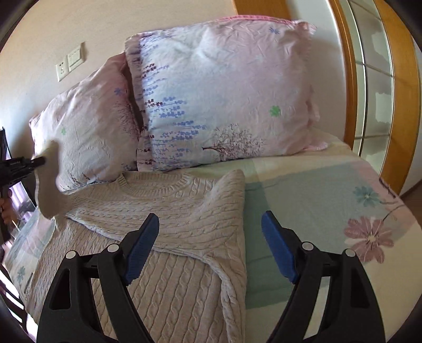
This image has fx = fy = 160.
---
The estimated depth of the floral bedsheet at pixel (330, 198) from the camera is 22.9 centimeters.
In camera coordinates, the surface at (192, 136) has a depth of 35.0 centimeters.
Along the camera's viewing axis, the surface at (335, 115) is 41.6 centimeters out.
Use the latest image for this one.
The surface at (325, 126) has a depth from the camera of 42.4 centimeters.
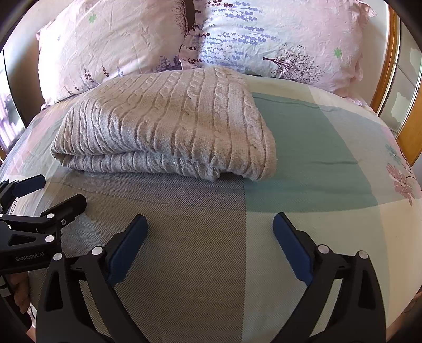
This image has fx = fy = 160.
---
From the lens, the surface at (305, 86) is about 27.8 centimeters away.
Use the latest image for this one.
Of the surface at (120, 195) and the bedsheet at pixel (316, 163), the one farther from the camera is the bedsheet at pixel (316, 163).
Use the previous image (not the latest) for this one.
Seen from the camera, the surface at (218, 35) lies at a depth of 25.6 centimeters.
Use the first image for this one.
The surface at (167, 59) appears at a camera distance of 30.1 centimeters.
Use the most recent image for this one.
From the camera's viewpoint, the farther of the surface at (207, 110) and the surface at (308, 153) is the surface at (308, 153).
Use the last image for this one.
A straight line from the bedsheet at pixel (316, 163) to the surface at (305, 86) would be 24.0 centimeters long.
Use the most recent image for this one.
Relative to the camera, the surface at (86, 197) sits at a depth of 12.6 centimeters.
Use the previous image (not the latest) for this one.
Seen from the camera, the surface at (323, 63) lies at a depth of 31.8 centimeters.
